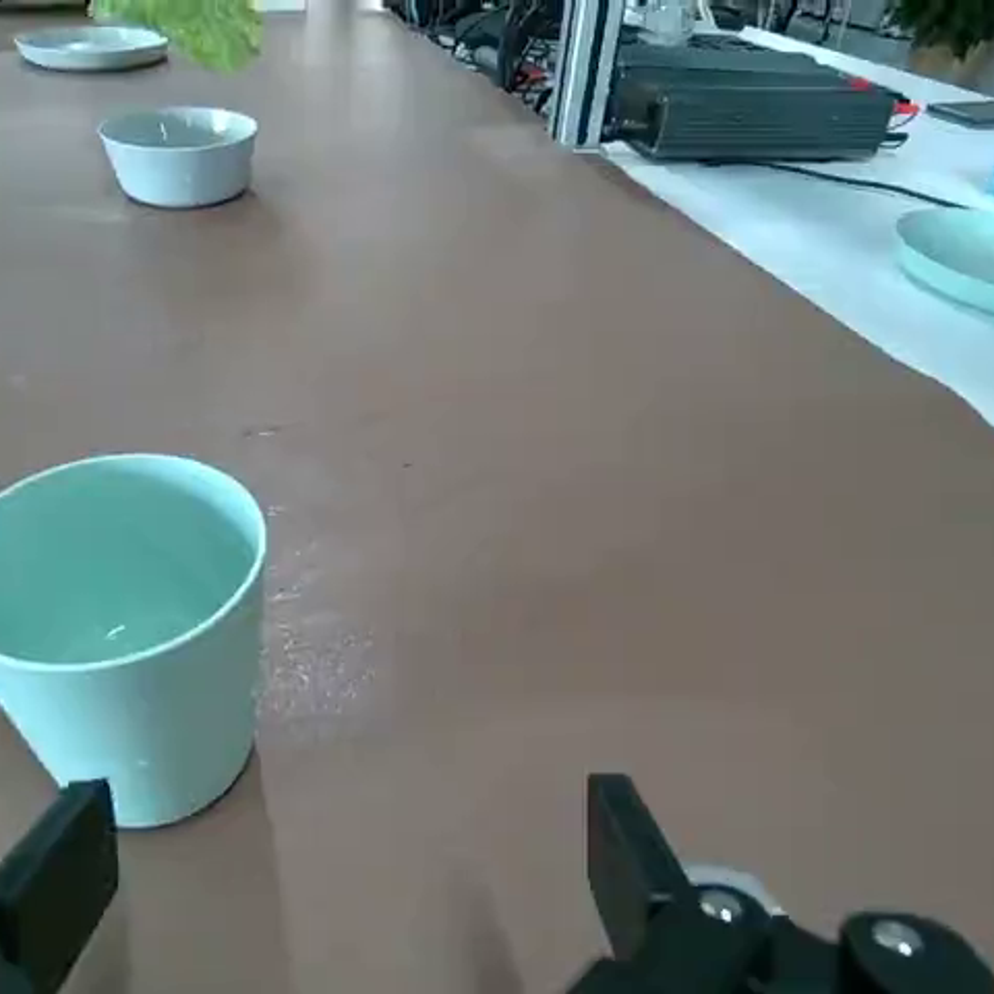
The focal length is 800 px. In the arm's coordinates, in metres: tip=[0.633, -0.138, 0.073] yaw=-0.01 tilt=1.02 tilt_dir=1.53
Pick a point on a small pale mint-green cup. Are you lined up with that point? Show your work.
Small pale mint-green cup: at (98, 591)
Spot straight below the gripper: (357, 947)
Error right in the image ≈ -0.081 m
Error up in the image ≈ 0.084 m
Image right, in the arm's axes = (cos(yaw), sin(yaw)) = (cos(-0.01), sin(-0.01)) = (1.000, -0.010)
Image up, in the arm's axes = (-sin(yaw), cos(yaw)) = (0.010, 1.000)
Move = error right * image right + error up * image up = -0.081 * (1.000, -0.010) + 0.084 * (0.010, 1.000) = (-0.080, 0.085) m
New position = tip + move = (0.633, -0.138) + (-0.080, 0.085) = (0.553, -0.053) m
Distance to move = sqrt((-0.080)^2 + 0.085^2) = 0.117 m
Lined up (within 0.02 m)? 0.117 >= 0.02, so no
